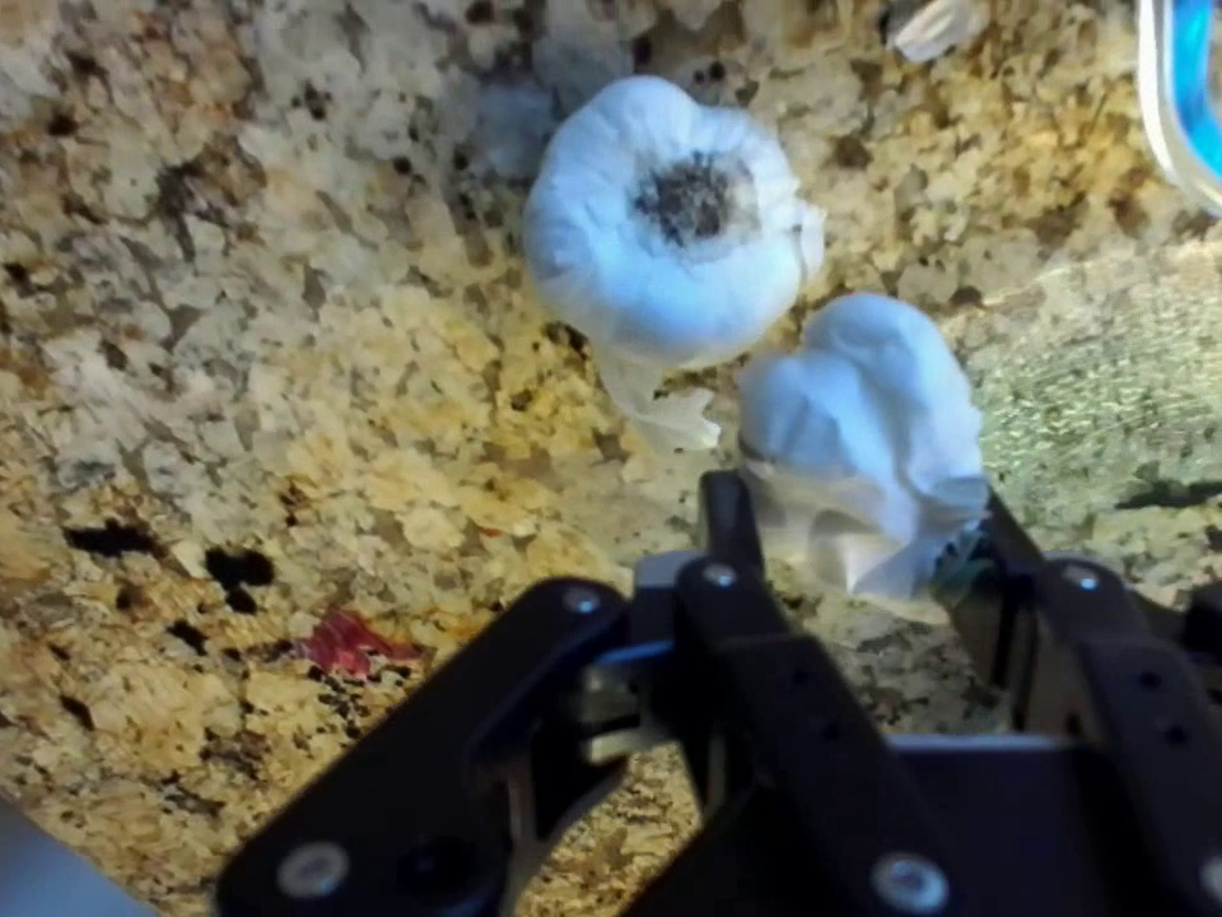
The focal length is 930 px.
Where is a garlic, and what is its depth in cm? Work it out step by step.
Pixel: (670, 220)
Edge pixels: (594, 358), (739, 110)
Size in pixels = sqrt((739 - 594)**2 + (358 - 110)**2) = 287 px
True size ~ 6.1 cm
Distance = focal length * true size / size in pixels = 930 * 6.1 / 287 = 19.8 cm
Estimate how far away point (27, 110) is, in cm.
22.7
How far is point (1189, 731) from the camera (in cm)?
8.9
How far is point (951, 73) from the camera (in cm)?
20.4
